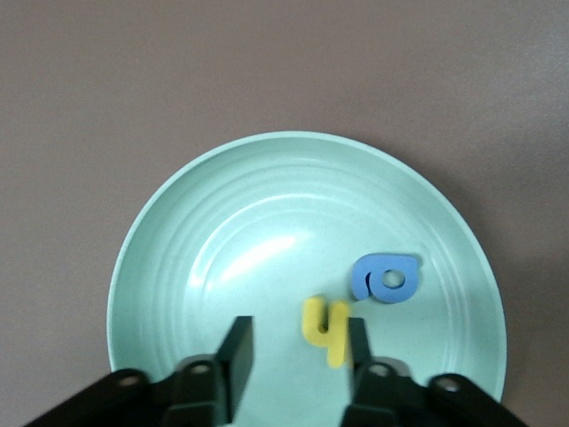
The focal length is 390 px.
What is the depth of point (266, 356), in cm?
21.4
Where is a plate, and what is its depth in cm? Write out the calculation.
Location: (263, 225)
Opposite edges: (111, 286), (496, 286)
Span in the image = 496 - 111 = 385 px
Real span: about 19.1 cm
Distance = focal length * real span / span in the image = 390 * 19.1 / 385 = 19.3 cm
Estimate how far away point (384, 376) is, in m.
0.114
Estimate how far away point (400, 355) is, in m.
0.198
